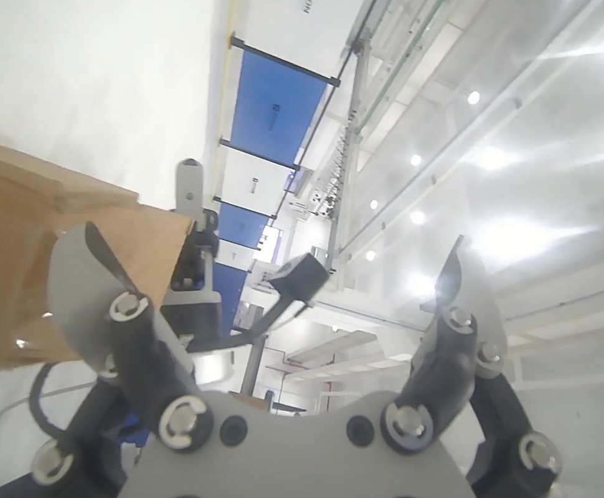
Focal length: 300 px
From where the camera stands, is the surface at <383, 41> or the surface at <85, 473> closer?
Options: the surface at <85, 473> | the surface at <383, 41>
the surface at <85, 473>
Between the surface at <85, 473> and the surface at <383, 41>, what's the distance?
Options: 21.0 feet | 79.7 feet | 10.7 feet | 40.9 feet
21.0 feet
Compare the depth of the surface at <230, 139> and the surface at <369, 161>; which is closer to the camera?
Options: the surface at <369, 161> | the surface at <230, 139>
the surface at <230, 139>
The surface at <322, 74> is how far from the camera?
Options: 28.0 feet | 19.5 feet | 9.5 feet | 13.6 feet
9.5 feet
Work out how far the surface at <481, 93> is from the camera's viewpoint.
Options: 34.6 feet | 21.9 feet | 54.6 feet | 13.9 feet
13.9 feet
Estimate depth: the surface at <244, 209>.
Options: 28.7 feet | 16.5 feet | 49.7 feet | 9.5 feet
16.5 feet
